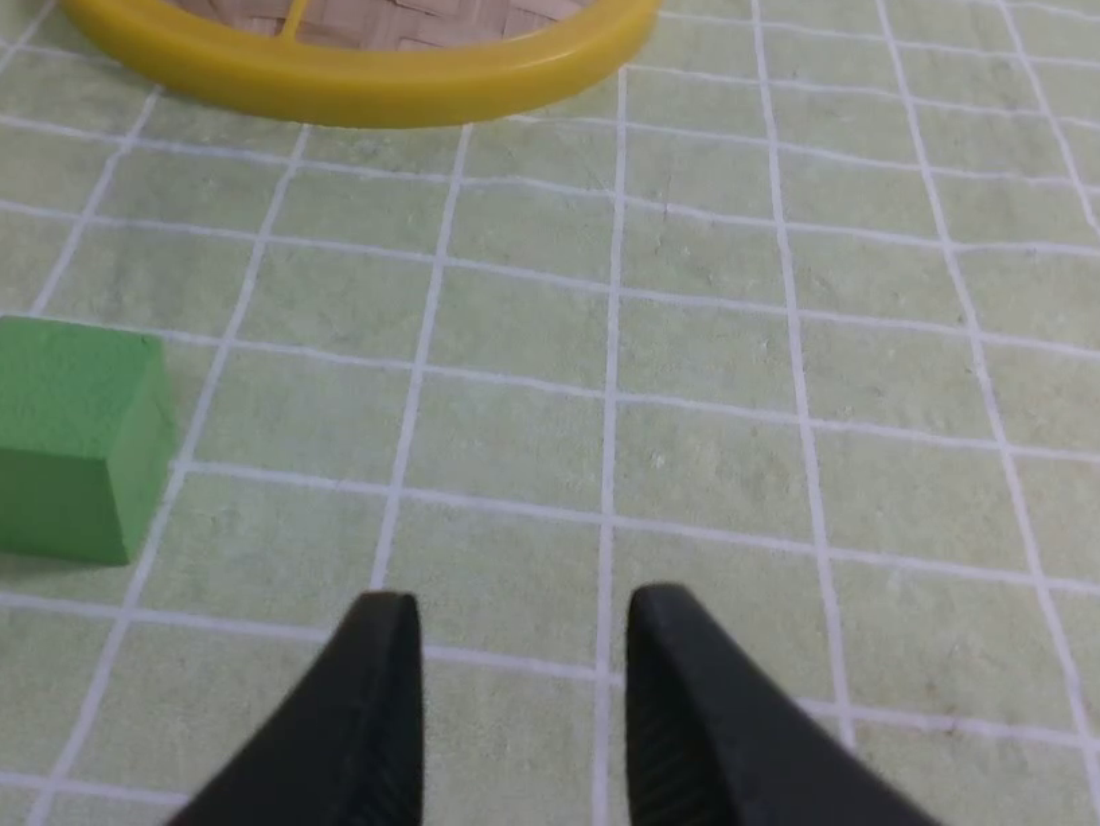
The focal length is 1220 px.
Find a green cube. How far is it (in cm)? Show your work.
Location: (54, 433)
Edges: (39, 554), (67, 325)
Apparent size = √((67 - 39)² + (554 - 325)²) = 231 px
True size ≈ 4.7 cm
Distance from the camera = focal length × true size / apparent size = 1220 × 4.7 / 231 = 24.8 cm
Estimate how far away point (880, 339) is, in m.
0.322
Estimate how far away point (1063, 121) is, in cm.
41.0
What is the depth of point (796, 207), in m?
0.362
